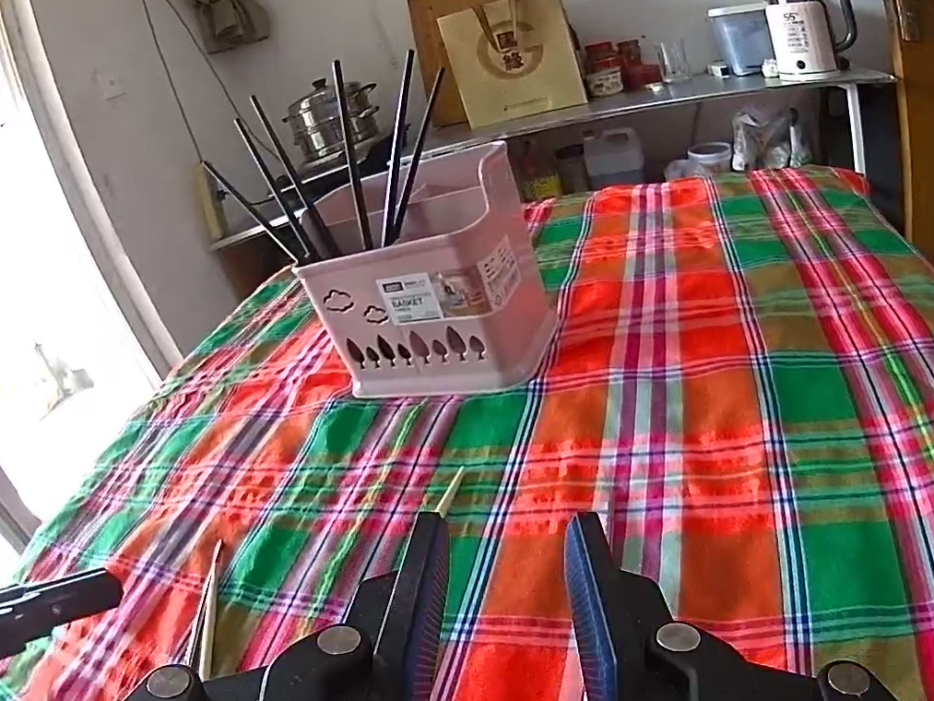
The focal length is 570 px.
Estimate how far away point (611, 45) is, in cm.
136.8
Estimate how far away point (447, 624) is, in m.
0.233
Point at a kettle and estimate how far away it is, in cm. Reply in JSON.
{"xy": [806, 46], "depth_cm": 91.4}
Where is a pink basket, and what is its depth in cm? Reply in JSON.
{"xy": [442, 313], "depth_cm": 35.1}
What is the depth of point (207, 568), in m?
0.305
